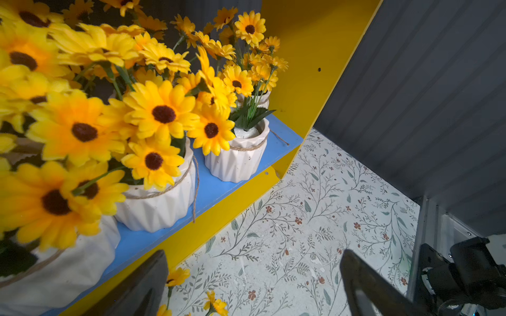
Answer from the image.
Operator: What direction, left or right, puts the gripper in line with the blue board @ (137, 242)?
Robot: left
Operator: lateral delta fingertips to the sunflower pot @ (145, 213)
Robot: 10.2 centimeters to the left
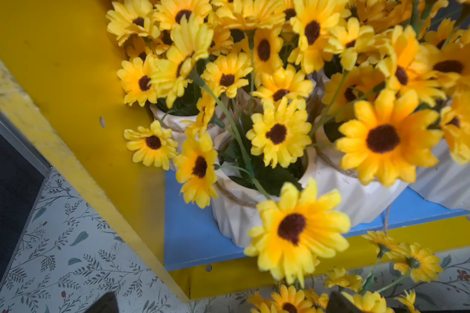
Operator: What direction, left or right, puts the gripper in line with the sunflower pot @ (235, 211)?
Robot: right
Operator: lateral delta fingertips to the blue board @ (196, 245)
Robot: 2.4 centimeters to the left
